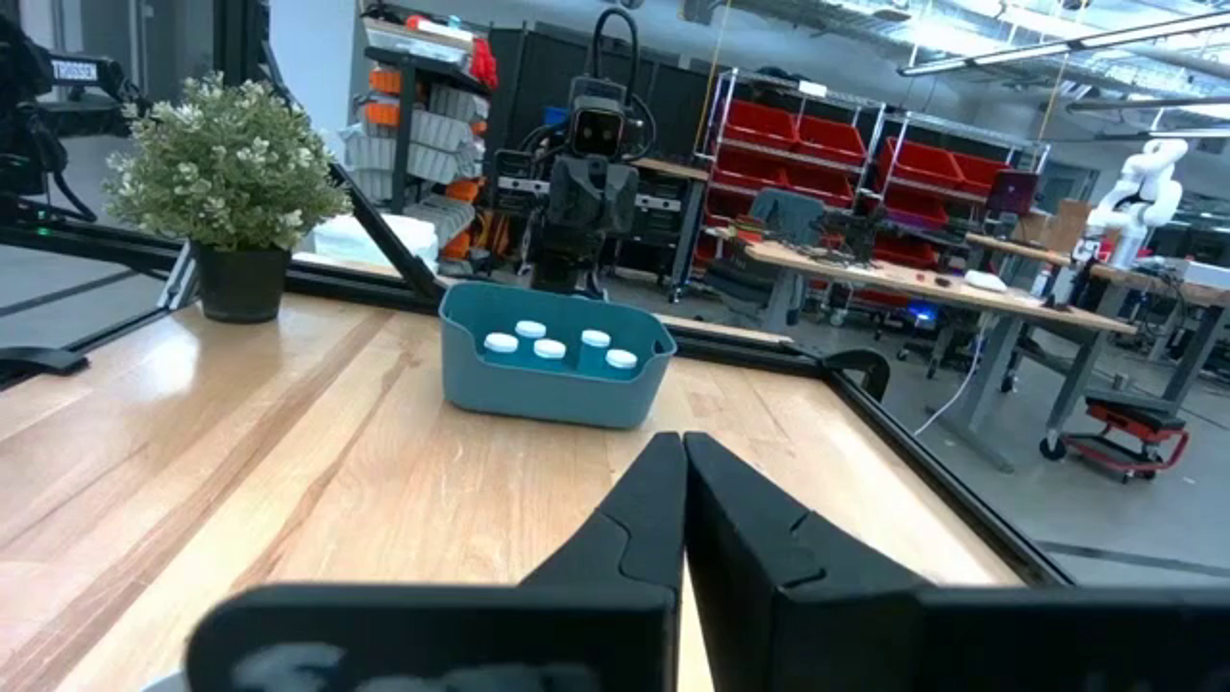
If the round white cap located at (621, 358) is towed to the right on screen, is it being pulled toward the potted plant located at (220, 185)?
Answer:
No
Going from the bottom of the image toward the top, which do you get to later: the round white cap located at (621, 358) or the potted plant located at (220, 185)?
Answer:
The potted plant
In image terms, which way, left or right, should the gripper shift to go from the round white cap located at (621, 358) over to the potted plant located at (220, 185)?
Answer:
Left
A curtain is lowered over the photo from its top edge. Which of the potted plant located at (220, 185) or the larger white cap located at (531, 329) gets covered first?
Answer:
The potted plant
